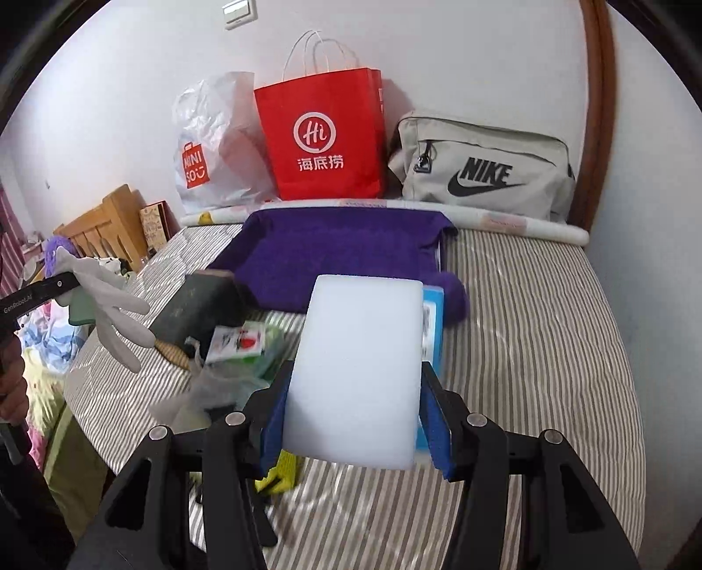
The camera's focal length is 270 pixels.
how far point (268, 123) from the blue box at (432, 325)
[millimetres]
490
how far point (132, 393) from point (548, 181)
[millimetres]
734
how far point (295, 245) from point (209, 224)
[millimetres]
283
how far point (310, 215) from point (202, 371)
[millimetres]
326
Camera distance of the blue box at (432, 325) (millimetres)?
225
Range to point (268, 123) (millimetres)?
435
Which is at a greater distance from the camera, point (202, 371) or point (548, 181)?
point (548, 181)
